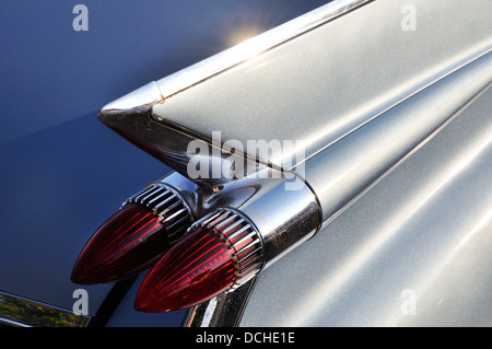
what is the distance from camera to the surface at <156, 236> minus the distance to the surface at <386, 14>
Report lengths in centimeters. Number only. -14.0
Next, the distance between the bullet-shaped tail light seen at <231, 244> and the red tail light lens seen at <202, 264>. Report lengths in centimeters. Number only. 3.7
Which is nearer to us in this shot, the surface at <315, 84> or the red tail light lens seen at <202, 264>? red tail light lens seen at <202, 264>
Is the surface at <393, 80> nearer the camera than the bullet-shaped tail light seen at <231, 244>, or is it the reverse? bullet-shaped tail light seen at <231, 244>
